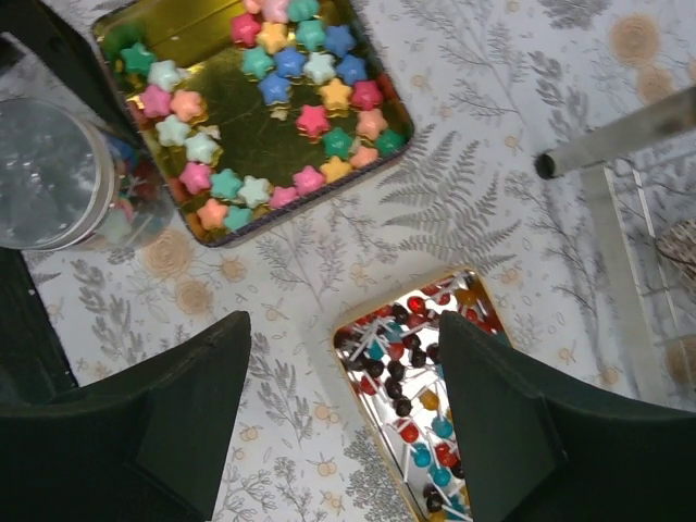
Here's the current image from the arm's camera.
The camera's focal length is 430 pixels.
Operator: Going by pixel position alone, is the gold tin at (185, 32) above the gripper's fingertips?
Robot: Yes.
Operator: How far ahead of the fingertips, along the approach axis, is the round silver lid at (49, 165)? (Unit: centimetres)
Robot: Projected onto the approach axis, the distance from the fingertips to the round silver lid at (49, 165) comes to 11.1 cm.
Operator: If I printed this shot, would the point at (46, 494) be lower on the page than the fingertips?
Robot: Yes.
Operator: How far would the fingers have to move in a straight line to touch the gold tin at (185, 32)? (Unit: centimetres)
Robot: The distance from the fingertips to the gold tin at (185, 32) is 29.6 cm.
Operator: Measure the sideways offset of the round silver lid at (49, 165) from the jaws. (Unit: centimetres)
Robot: The lateral offset of the round silver lid at (49, 165) from the gripper fingertips is 16.4 cm to the left.
